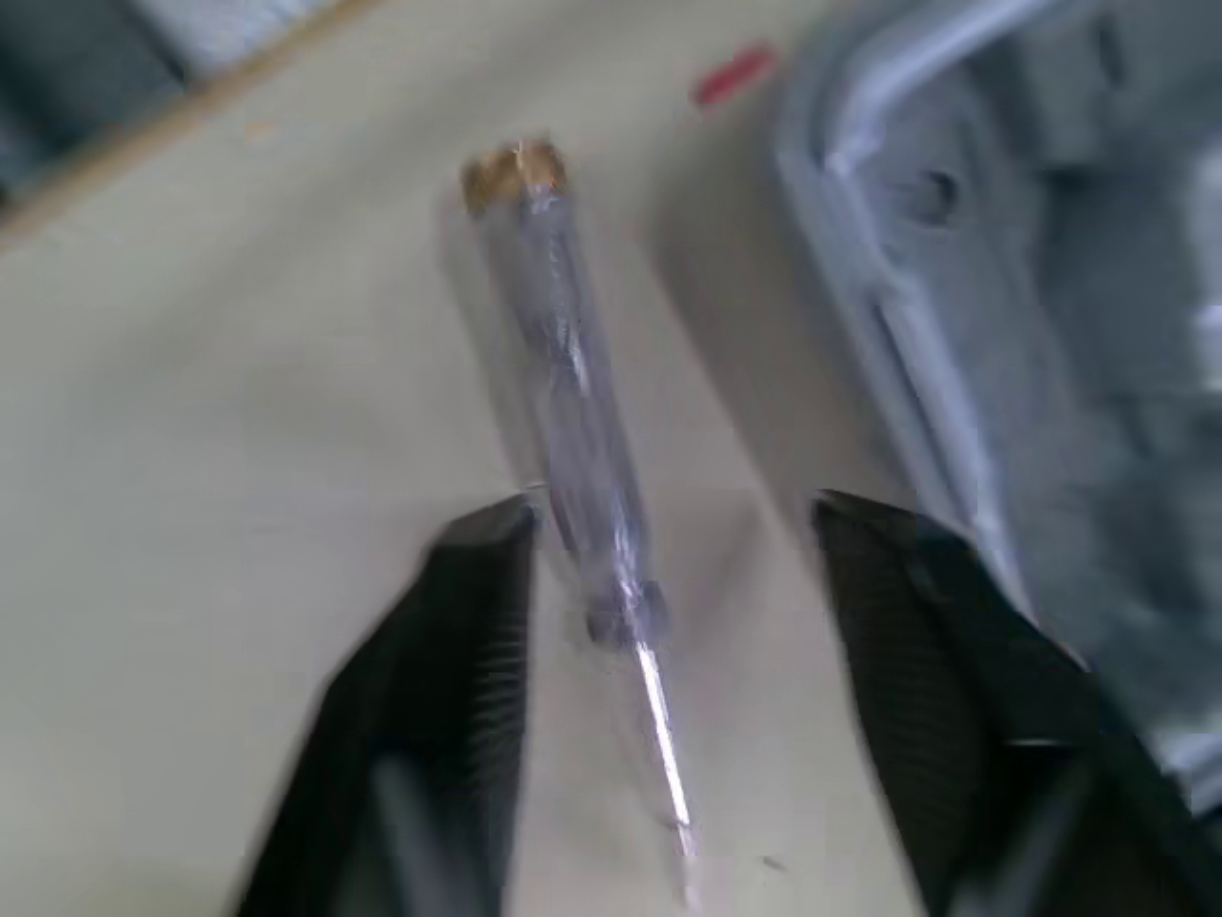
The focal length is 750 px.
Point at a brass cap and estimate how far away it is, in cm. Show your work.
Location: (503, 172)
Endpoints: (463, 188), (562, 159)
Apparent size = sqrt((562 - 463)^2 + (188 - 159)^2) = 103 px
True size ≈ 1.3 cm
Depth = focal length * true size / apparent size = 750 * 1.3 / 103 = 9.5 cm
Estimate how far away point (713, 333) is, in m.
0.103
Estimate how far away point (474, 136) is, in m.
0.094
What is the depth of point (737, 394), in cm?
10.7
